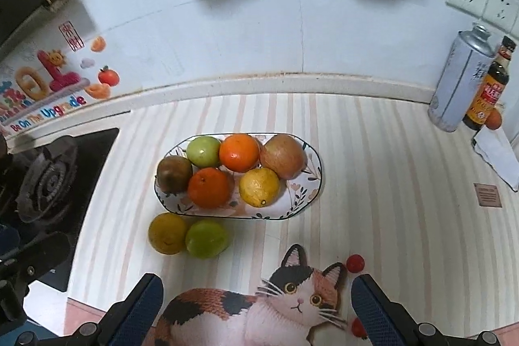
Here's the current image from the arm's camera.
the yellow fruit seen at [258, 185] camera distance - 13 in.
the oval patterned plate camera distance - 15 in.
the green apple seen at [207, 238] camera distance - 13 in.
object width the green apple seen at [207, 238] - 2 in.
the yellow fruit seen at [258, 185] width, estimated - 2 in.
